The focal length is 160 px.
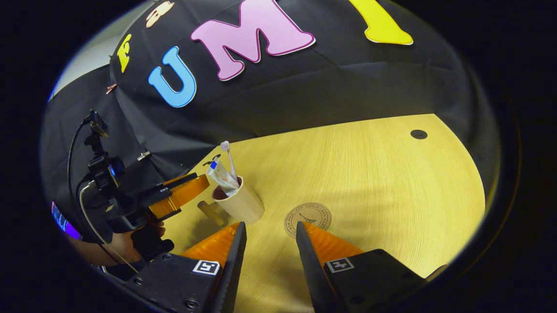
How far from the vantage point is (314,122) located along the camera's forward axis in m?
0.549

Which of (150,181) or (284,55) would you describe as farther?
(150,181)

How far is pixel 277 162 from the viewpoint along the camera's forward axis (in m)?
0.469

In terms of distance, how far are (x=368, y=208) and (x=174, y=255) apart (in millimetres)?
266

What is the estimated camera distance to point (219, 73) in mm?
453

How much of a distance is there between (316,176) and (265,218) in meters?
0.155

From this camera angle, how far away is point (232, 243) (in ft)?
0.339

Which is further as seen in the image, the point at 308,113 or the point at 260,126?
the point at 260,126

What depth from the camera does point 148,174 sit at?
816 millimetres

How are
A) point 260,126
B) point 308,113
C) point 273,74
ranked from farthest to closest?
point 260,126
point 308,113
point 273,74

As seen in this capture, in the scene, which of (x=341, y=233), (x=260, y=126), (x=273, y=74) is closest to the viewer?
(x=341, y=233)

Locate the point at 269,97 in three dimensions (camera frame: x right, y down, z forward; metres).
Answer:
(-0.028, -0.235, 0.503)

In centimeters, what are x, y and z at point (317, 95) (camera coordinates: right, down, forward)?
(12.9, -22.2, 45.1)

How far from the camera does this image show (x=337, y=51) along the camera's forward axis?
1.025ft

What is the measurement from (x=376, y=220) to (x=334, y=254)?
0.520 feet

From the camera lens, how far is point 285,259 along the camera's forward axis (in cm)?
19.3

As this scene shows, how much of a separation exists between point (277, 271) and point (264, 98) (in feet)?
1.809

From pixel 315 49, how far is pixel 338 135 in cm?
30.5

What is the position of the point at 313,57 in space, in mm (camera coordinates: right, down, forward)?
(108, -320, 350)

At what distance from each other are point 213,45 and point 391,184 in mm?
660

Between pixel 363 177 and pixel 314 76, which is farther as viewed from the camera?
pixel 314 76

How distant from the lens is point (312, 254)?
0.087 metres

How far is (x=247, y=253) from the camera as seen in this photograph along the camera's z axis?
224 millimetres
